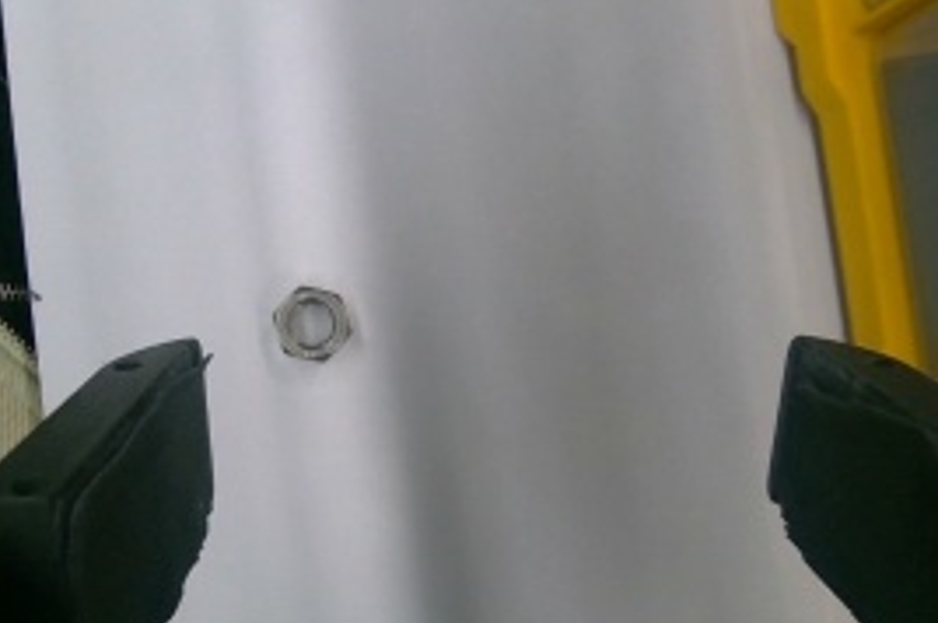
Point to a nut, then give the depth in centimeters. 313,323, 23.4 cm
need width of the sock I can't tell, because I don't see any sock.
